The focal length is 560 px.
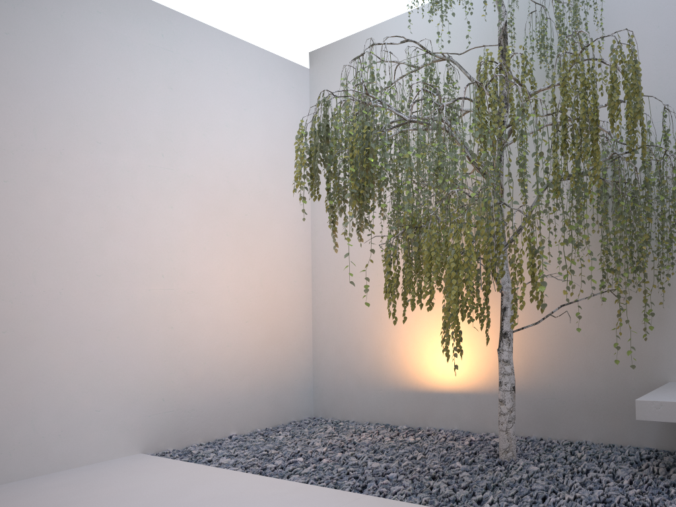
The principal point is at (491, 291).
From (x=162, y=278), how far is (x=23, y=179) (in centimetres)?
98

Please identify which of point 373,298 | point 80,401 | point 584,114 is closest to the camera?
point 584,114

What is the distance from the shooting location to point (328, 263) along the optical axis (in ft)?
16.4

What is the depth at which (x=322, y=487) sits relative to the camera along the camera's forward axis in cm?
285

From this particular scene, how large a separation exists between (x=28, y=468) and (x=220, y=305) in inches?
60.4

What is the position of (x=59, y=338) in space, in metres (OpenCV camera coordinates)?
(-2.68, 0.29, 3.43)

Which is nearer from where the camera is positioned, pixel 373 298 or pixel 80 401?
pixel 80 401

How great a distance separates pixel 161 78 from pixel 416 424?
322 cm

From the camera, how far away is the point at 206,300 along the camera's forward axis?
4242 millimetres

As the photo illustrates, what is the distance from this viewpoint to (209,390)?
4231 mm

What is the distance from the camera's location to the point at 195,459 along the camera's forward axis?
12.1 feet

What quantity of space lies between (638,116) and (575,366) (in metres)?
1.78

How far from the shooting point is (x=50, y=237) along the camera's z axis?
341 centimetres

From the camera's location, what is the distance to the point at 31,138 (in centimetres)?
335

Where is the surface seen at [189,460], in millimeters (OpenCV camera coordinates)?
(-1980, 1113, 3648)

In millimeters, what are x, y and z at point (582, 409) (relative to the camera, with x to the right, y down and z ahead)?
(603, 789, 3695)

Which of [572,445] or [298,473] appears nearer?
[298,473]

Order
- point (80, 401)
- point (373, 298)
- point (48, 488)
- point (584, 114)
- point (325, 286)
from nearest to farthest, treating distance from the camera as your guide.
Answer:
point (584, 114)
point (48, 488)
point (80, 401)
point (373, 298)
point (325, 286)

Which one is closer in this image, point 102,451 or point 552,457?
point 552,457

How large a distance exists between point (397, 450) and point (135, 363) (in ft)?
6.26

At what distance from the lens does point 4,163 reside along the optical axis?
10.6 ft

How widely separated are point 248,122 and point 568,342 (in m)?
3.23

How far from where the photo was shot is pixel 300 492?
2.78 meters
